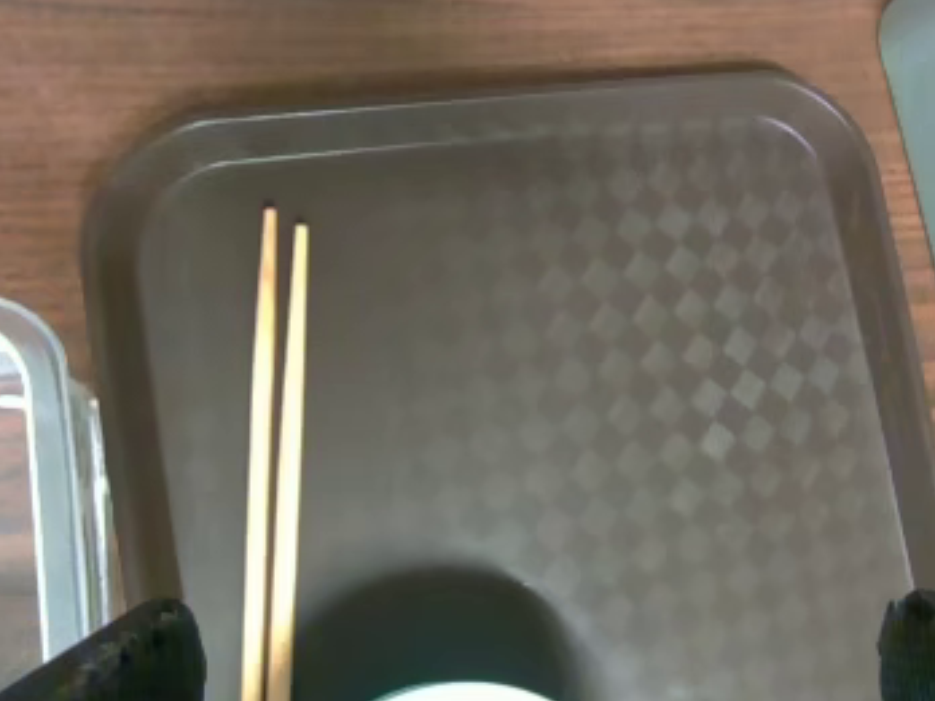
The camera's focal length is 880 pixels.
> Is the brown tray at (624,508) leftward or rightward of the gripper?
Compared with the jaws, the brown tray at (624,508) is off to the right.
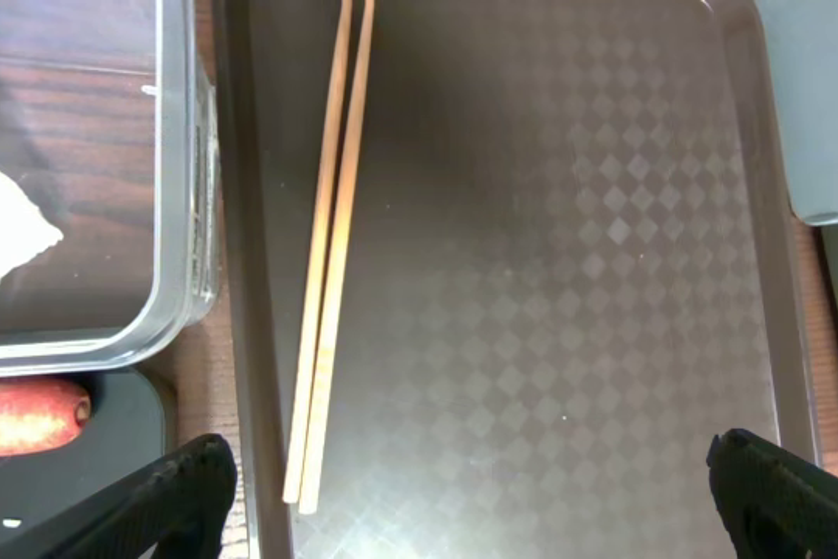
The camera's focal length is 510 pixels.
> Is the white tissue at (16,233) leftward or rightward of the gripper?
Compared with the jaws, the white tissue at (16,233) is off to the left.
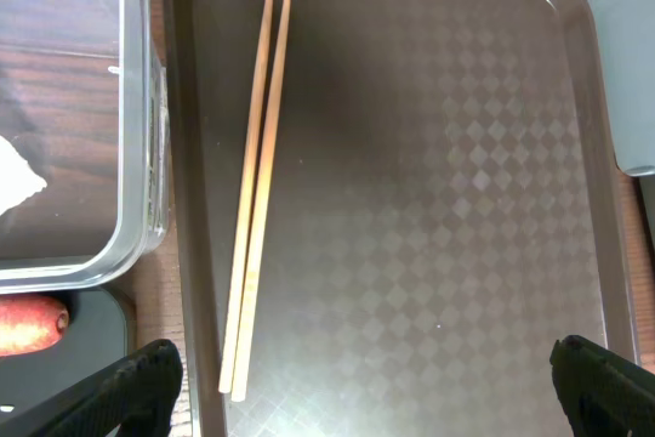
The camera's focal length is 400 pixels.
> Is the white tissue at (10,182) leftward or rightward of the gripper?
Compared with the jaws, the white tissue at (10,182) is off to the left.
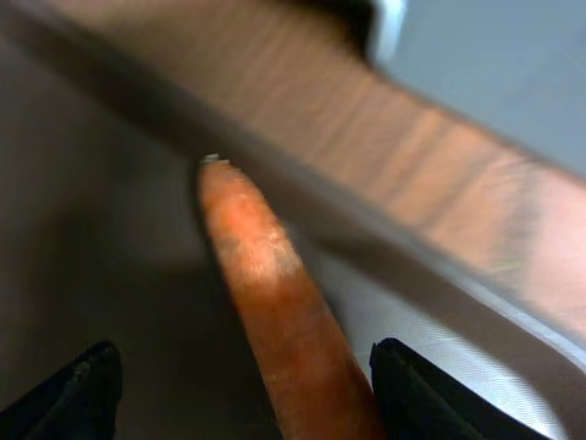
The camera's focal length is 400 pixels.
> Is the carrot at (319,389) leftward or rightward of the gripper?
Compared with the jaws, the carrot at (319,389) is off to the right.
